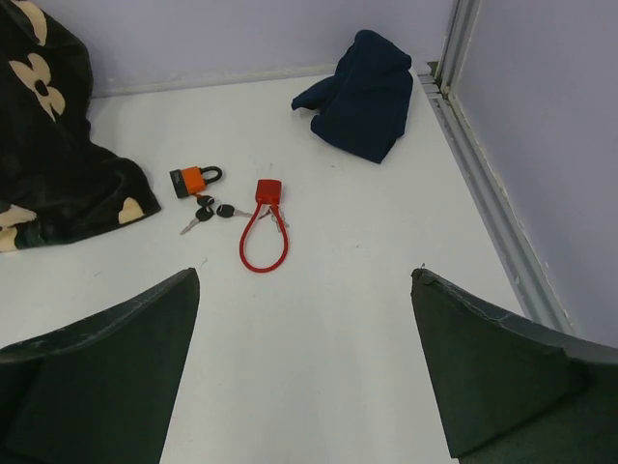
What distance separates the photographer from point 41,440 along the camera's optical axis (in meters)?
0.07

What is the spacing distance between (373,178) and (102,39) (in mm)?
505

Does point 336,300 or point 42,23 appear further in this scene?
point 42,23

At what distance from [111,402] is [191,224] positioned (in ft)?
1.46

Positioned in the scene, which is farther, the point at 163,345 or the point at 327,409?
the point at 327,409

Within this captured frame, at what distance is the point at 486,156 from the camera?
0.61 metres

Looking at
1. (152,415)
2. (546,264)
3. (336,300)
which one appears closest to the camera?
(152,415)

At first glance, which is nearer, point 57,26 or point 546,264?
point 546,264

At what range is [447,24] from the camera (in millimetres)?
650

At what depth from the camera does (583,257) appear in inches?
16.60

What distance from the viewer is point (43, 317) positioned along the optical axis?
0.44 m

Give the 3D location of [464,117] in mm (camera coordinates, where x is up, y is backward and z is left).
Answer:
(207, -669, -279)

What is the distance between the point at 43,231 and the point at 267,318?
0.32 m

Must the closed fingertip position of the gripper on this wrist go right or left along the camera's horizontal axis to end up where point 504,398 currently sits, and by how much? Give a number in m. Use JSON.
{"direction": "right", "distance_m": 0.044}

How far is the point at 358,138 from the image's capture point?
0.55 m

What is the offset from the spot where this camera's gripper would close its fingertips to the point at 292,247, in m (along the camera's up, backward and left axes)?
(-0.002, -0.332, 0.020)

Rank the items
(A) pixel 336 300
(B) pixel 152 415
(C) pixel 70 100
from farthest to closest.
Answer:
(C) pixel 70 100 → (A) pixel 336 300 → (B) pixel 152 415

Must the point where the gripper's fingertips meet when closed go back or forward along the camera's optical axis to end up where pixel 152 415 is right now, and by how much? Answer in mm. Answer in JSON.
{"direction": "back", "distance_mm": 45}

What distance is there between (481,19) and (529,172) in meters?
0.27

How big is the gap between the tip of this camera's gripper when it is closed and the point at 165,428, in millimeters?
70

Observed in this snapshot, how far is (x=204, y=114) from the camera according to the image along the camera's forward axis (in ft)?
2.13

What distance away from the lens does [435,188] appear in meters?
0.53

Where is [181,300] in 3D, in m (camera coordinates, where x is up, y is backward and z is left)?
(-0.023, -0.127, 0.043)

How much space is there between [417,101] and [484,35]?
0.14 metres

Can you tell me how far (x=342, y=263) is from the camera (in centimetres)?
46.6

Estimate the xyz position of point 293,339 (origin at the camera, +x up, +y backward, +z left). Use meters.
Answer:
(-0.117, -0.413, 0.017)

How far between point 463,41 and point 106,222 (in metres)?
0.64
